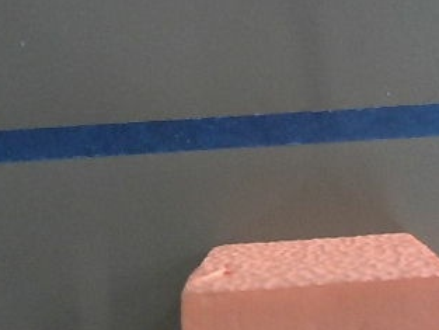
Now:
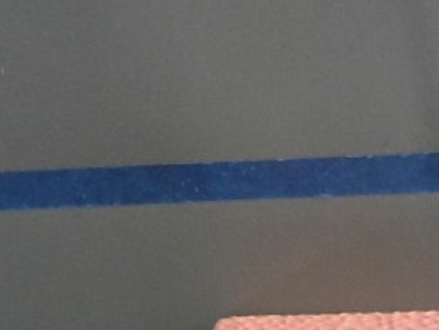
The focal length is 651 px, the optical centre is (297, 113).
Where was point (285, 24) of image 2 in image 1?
[260, 4]
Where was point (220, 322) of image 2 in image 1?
[215, 248]
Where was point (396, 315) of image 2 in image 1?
[357, 237]
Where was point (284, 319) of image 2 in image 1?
[267, 243]
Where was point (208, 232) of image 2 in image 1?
[198, 175]
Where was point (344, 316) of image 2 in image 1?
[316, 240]
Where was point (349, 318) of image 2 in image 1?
[320, 240]
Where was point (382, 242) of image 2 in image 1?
[341, 180]
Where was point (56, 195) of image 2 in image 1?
[70, 148]
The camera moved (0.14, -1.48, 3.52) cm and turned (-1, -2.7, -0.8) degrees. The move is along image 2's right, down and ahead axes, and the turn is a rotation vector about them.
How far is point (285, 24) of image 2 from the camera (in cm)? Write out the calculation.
Same point in image 1: (260, 4)
Lens distortion: small
Corrected for the turn = (260, 4) rotated by (1, 2.7, 0.8) degrees = (292, -8)
Parallax in y = -8 - 24 = -32 px
Pixels from centre = -8 - 113 = -121 px
Depth = (focal length × move down - pixels from centre × move ahead) / parallax = (651 × (-1.48) - (-121) × 3.52) / (-32) = (-963.48 - (-425.92)) / (-32) = -537.56 / (-32) = 16.8 cm
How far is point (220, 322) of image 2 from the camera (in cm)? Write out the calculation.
Same point in image 1: (215, 248)
Lens distortion: small
Corrected for the turn = (215, 248) rotated by (1, 2.7, 0.8) degrees = (244, 235)
Parallax in y = 235 - 322 = -87 px
Pixels from centre = 235 - 113 = 122 px
Depth = (focal length × move down - pixels from centre × move ahead) / parallax = (651 × (-1.48) - 122 × 3.52) / (-87) = (-963.48 - 429.44) / (-87) = -1392.92 / (-87) = 16.0 cm
